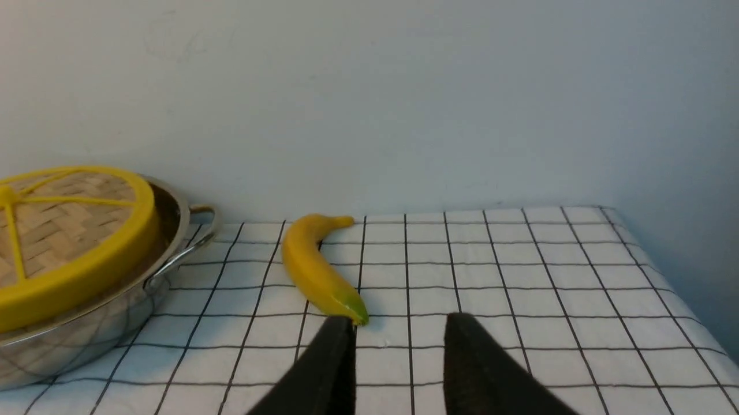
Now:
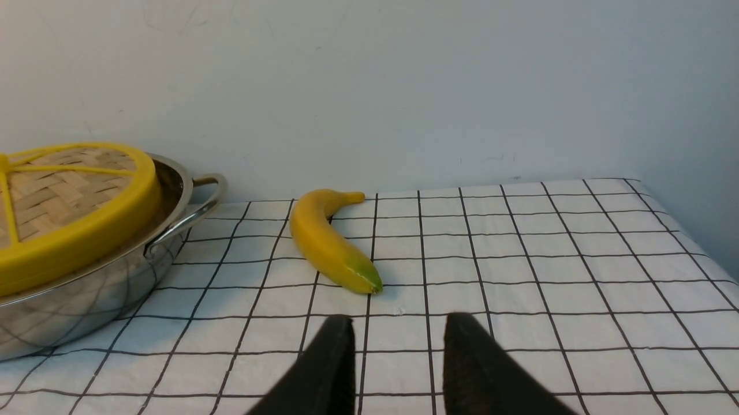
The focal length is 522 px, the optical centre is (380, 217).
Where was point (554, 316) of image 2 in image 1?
[528, 351]
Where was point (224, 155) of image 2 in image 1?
[218, 179]
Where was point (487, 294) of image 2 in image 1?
hidden
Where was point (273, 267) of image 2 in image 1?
[264, 295]
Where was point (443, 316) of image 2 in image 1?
[425, 348]
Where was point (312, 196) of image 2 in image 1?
[303, 223]
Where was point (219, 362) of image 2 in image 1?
[214, 393]
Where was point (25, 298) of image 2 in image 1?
[32, 335]
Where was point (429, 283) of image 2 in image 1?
[413, 315]
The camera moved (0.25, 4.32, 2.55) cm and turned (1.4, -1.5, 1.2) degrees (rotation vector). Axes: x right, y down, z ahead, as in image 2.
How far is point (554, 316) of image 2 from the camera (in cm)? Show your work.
Match in image 1: (528, 351)
Lens distortion: small
With the camera's turn undone = (528, 351) rotated by (-1.4, 1.5, -1.2) degrees = (547, 362)
Parallax in y = 362 - 316 = 46 px
Pixels from centre = 362 - 217 = 145 px
Depth = (focal length × move down - pixels from centre × move ahead) / parallax = (522 × 4.32 - 145 × 2.55) / 46 = (2255.04 - 369.75) / 46 = 1885.29 / 46 = 41.0 cm
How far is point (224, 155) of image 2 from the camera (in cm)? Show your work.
Match in image 1: (218, 179)
Lens distortion: small
With the camera's turn undone = (218, 179) rotated by (-1.4, 1.5, -1.2) degrees = (232, 195)
Parallax in y = 195 - 155 = 40 px
Pixels from centre = 195 - 217 = -22 px
Depth = (focal length × move down - pixels from centre × move ahead) / parallax = (522 × 4.32 - (-22) × 2.55) / 40 = (2255.04 - (-56.1)) / 40 = 2311.14 / 40 = 57.8 cm
